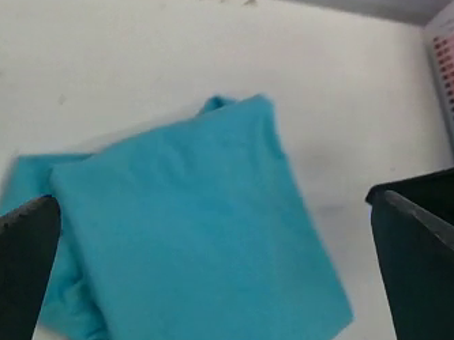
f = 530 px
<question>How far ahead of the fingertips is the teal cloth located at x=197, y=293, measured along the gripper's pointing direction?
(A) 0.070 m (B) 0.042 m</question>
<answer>(A) 0.070 m</answer>
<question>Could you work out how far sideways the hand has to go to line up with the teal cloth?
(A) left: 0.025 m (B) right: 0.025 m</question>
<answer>(A) left: 0.025 m</answer>
